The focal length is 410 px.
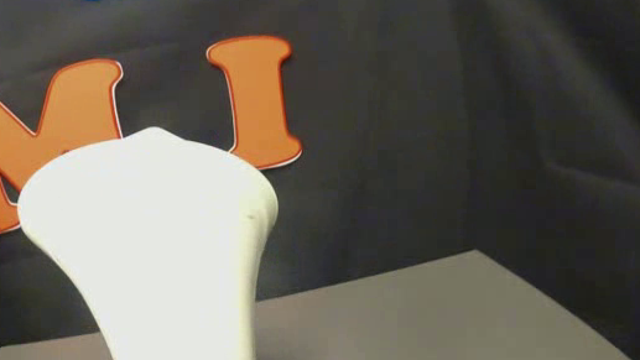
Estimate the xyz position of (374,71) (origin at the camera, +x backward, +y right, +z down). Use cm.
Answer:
(-102.1, 15.3, -32.7)

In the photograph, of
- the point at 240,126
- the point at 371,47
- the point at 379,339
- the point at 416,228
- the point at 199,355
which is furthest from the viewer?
the point at 416,228

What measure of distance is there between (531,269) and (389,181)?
50.1 cm

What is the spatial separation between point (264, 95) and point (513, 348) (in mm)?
763

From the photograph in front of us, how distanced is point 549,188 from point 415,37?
22.42 inches

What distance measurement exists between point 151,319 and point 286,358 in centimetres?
20.1

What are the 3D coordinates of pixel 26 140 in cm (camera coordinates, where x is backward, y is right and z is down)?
(-64.1, -54.9, -12.4)

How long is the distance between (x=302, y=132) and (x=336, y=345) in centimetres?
72.0

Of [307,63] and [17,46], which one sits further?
[307,63]

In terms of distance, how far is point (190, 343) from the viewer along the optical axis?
0.099 meters

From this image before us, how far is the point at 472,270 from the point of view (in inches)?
15.57

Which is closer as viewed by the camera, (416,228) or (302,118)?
(302,118)

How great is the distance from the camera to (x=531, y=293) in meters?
0.345

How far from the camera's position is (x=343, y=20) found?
96.1cm

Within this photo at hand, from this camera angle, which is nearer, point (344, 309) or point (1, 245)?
point (344, 309)

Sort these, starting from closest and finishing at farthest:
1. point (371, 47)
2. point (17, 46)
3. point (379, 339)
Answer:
point (379, 339) → point (17, 46) → point (371, 47)

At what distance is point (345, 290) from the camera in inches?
14.42

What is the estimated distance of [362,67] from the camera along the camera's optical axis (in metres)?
1.002

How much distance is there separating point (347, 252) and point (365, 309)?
0.756 metres

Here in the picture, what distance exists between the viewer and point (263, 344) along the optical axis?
286 mm

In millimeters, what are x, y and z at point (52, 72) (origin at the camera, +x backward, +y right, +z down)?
(-649, -488, -278)

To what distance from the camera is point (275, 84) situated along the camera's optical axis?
0.898 metres

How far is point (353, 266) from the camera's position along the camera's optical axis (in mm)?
1100
